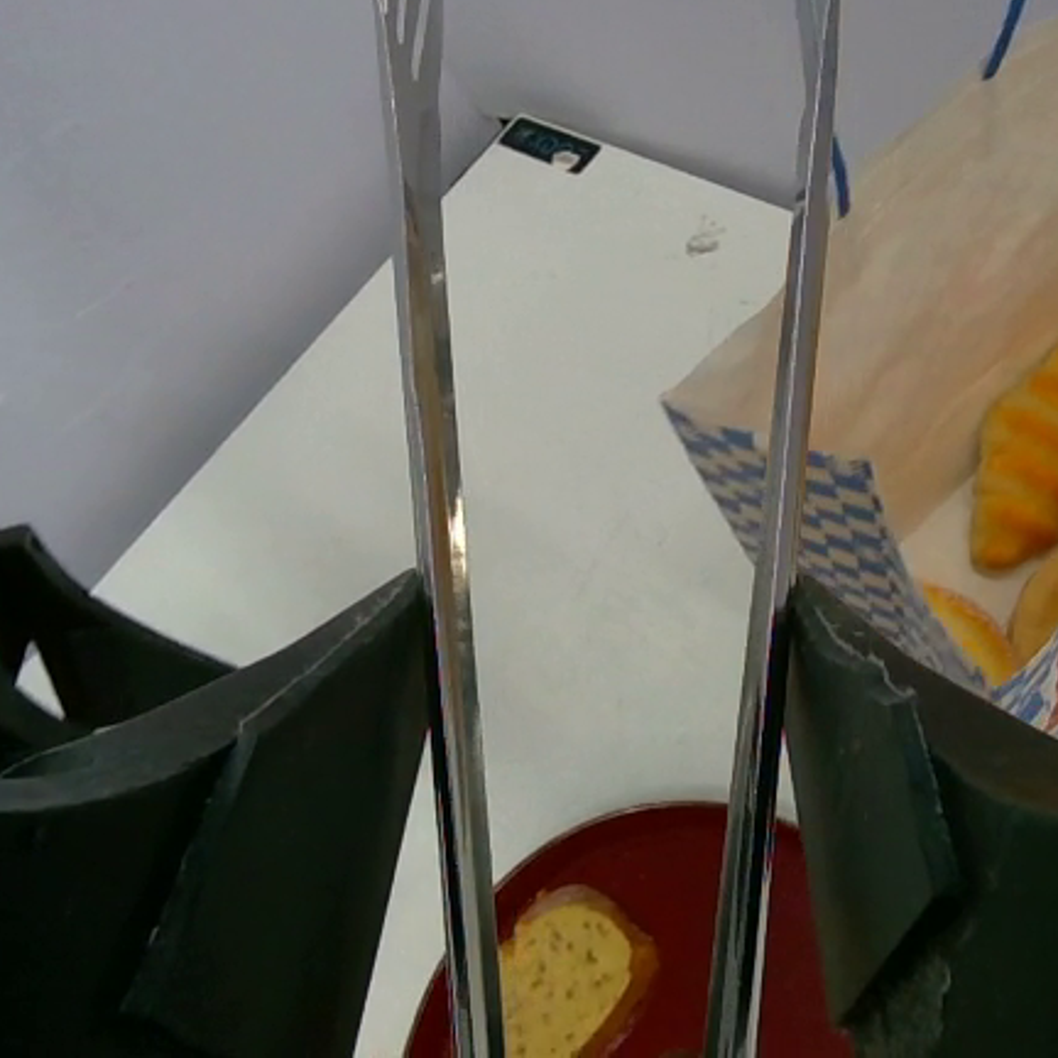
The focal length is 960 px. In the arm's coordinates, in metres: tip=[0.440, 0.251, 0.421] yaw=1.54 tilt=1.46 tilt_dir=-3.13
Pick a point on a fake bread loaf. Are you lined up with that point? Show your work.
Fake bread loaf: at (1049, 427)
Spot straight below the gripper: (907, 928)
Error right in the image ≈ 0.111 m
Error up in the image ≈ 0.229 m
Image right, in the arm's axes = (cos(yaw), sin(yaw)) = (cos(1.54), sin(1.54)) = (0.031, 1.000)
Image up, in the arm's axes = (-sin(yaw), cos(yaw)) = (-1.000, 0.031)
Move = error right × image right + error up × image up = 0.111 × (0.031, 1.000) + 0.229 × (-1.000, 0.031) = (-0.226, 0.118) m
Target = tip + move = (0.440, 0.251) + (-0.226, 0.118) = (0.214, 0.369) m
Distance to move = √((-0.226)² + 0.118²) = 0.255 m
Lined up (within 0.02 m)? 0.255 ≥ 0.02, so no
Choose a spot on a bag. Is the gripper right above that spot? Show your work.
Bag: at (1000, 226)
Spot straight below the gripper: (907, 928)
Error right in the image ≈ 0.096 m
Error up in the image ≈ 0.254 m
Image right, in the arm's axes = (cos(yaw), sin(yaw)) = (cos(1.54), sin(1.54)) = (0.031, 1.000)
Image up, in the arm's axes = (-sin(yaw), cos(yaw)) = (-1.000, 0.031)
Move = error right × image right + error up × image up = 0.096 × (0.031, 1.000) + 0.254 × (-1.000, 0.031) = (-0.251, 0.104) m
Target = tip + move = (0.440, 0.251) + (-0.251, 0.104) = (0.189, 0.355) m
Distance to move = √((-0.251)² + 0.104²) = 0.272 m
Lined up (within 0.02 m)? 0.272 ≥ 0.02, so no
